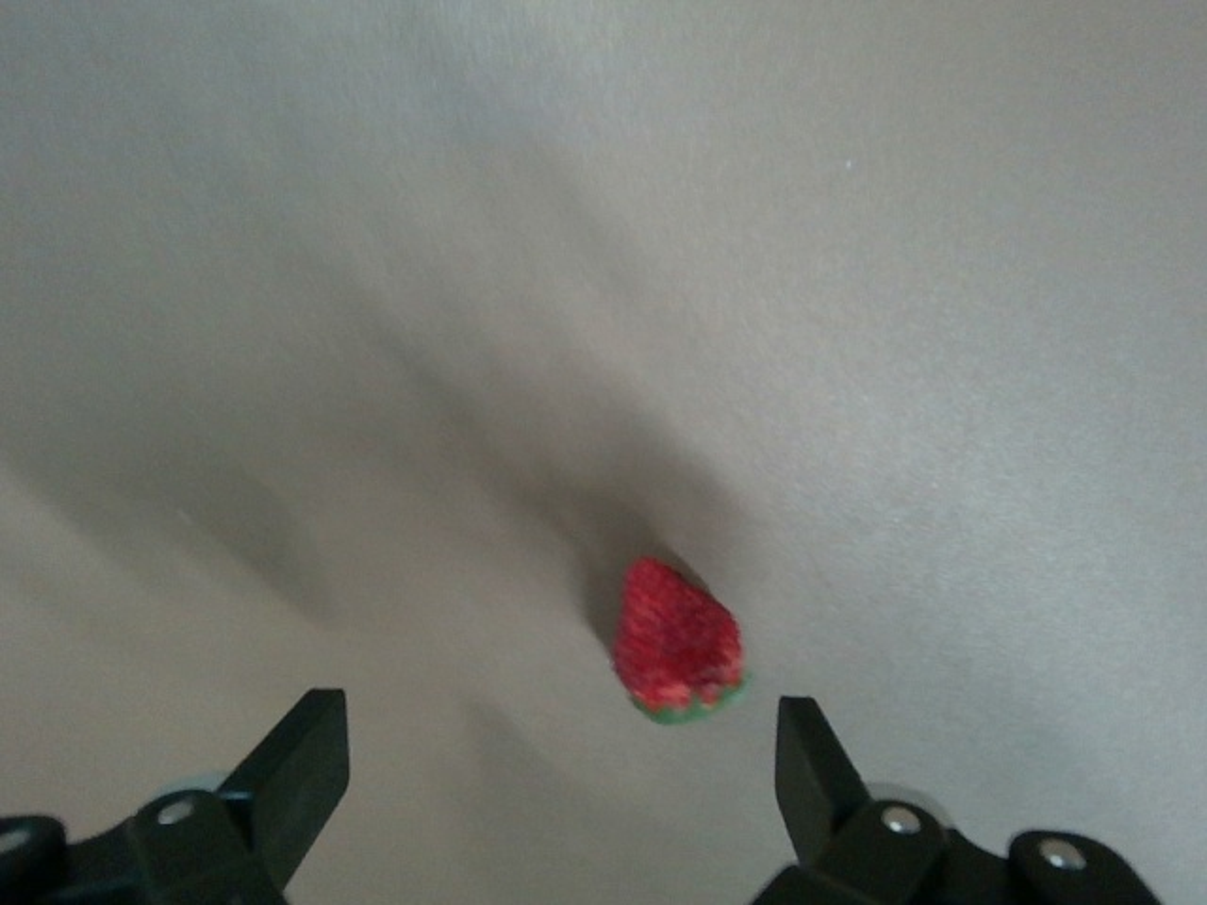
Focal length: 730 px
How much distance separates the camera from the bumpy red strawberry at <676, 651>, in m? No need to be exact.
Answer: 0.17
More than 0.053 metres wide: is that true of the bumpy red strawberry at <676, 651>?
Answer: No
